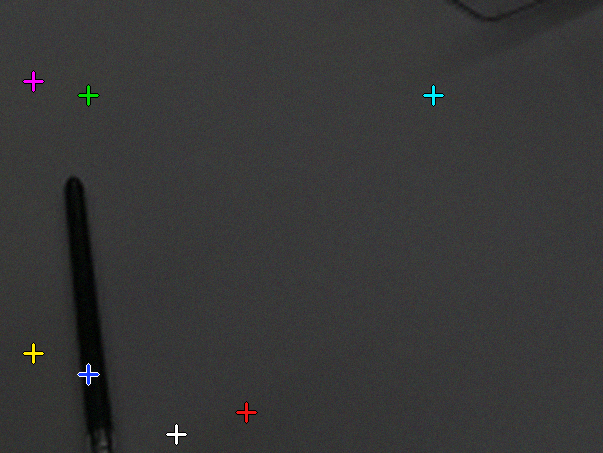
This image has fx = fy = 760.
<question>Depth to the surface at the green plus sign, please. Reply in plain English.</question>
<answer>Approximately 29.9 cm.</answer>
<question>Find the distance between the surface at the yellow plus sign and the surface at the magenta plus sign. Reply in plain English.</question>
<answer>Just about 13.5 cm.</answer>
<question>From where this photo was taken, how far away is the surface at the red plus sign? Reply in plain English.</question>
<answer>Depth: 21.0 cm.</answer>
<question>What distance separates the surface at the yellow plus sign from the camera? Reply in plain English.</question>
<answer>That's 21.6 cm.</answer>
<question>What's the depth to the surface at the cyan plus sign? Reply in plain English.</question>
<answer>Its depth is about 31.4 cm.</answer>
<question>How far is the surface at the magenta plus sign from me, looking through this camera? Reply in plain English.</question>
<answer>I'd estimate 30.3 cm.</answer>
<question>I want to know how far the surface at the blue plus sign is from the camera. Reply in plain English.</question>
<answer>It's 21.0 cm away.</answer>
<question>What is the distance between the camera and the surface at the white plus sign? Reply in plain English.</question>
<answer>Approximately 20.3 cm.</answer>
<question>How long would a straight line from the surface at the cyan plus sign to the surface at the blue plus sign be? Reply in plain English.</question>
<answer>About 18.2 cm.</answer>
